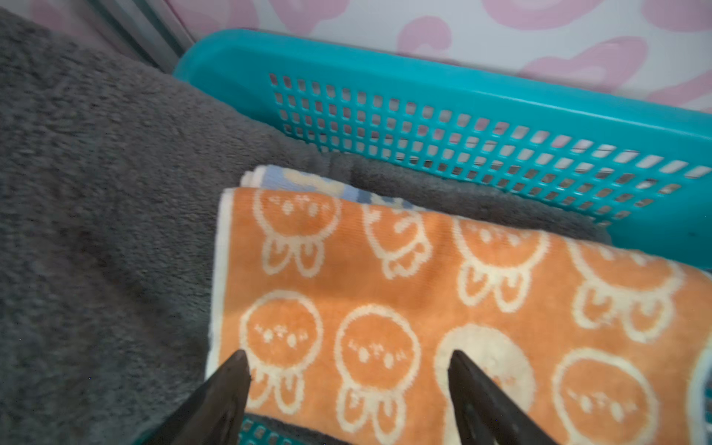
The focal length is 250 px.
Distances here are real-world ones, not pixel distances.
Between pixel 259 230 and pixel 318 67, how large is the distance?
0.314 ft

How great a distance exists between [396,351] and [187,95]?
171 millimetres

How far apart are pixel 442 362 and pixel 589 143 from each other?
0.140m

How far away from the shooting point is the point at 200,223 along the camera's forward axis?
0.137 m

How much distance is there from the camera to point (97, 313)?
0.109 metres

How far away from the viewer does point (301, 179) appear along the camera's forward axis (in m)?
0.153

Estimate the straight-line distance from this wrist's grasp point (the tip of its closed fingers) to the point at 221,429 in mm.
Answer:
43

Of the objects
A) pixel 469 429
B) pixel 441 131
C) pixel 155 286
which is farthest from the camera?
pixel 441 131

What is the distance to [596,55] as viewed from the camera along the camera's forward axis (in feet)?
0.525

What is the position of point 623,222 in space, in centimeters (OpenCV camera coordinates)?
(18.7, 0.0, 16.8)

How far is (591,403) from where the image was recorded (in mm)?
126

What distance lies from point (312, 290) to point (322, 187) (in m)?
0.059

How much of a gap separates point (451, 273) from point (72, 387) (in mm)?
179

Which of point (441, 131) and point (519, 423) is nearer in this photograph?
point (519, 423)

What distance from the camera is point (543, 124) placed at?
0.438 ft

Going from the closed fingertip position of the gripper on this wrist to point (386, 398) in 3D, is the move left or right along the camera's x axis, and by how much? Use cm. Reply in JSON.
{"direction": "right", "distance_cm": 2.3}

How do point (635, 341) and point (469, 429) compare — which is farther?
point (635, 341)

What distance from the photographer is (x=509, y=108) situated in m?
0.132

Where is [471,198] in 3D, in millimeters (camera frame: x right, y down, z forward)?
(93, -16, 185)

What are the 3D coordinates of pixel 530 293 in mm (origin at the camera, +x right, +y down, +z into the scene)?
(98, 35, 132)

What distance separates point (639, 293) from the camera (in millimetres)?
118

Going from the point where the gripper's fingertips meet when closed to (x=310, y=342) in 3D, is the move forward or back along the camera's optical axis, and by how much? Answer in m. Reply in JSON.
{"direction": "forward", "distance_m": 0.049}

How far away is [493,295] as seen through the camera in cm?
13.5

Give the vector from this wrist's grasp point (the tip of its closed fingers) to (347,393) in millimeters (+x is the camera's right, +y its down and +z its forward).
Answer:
(1, 38, 44)

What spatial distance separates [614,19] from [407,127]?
12.2 centimetres

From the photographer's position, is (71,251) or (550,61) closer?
(71,251)

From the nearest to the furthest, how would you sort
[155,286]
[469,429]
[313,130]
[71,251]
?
[469,429]
[71,251]
[155,286]
[313,130]
